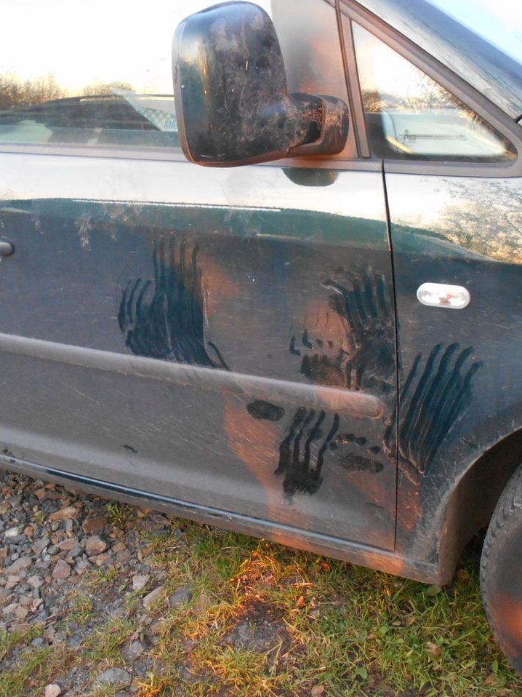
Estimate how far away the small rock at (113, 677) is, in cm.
194.3
